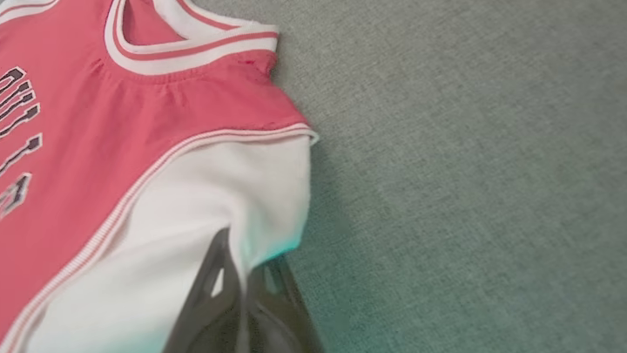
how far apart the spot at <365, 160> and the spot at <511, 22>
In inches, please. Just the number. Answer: 3.2
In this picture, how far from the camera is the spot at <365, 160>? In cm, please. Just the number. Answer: 17.9
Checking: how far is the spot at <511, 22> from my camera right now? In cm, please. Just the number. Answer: 19.1
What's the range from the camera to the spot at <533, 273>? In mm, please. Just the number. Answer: 148
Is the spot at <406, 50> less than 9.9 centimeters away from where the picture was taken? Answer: no
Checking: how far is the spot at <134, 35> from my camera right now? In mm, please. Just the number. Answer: 249
